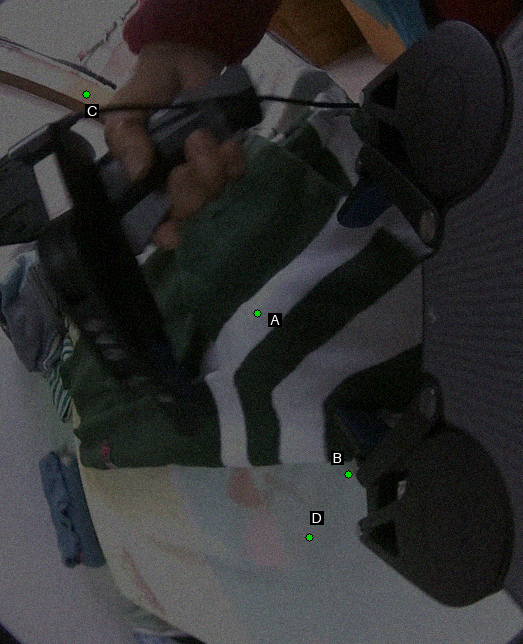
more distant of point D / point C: Point C
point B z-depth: 157 mm
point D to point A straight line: 160 mm
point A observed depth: 187 mm
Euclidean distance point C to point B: 1821 mm
